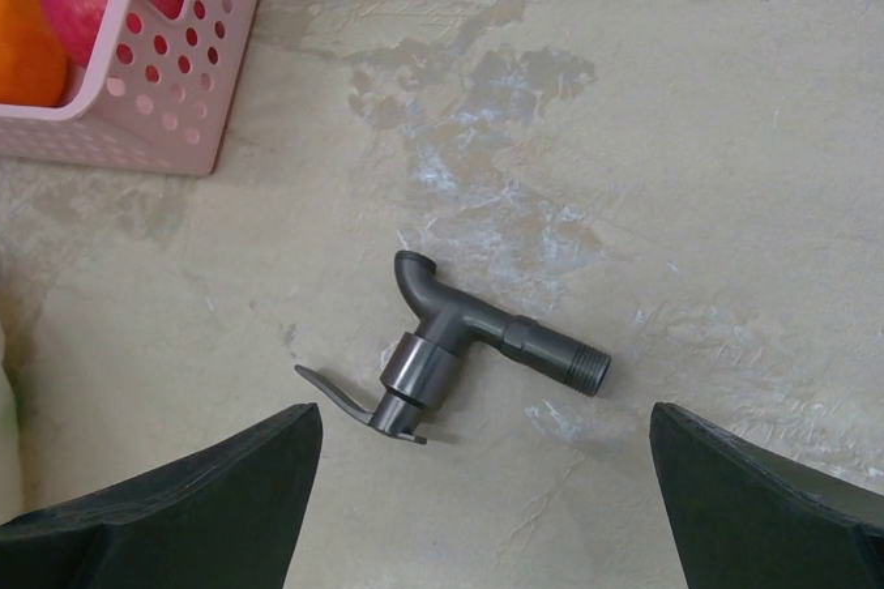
the pink basket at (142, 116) sideways distance from gripper - left by 15.5 centimeters
forward gap from the fingertips along the gripper's pointing direction to the pink basket - 16.0 centimeters
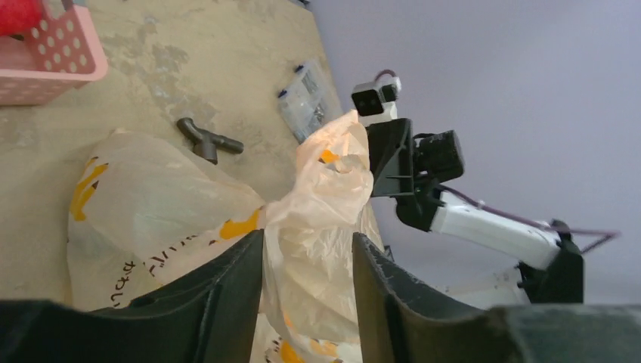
the pink basket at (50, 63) sideways distance from gripper - left by 24.0 centimeters
forward gap from the fingertips along the gripper's pointing direction to the pink basket - 19.4 centimeters
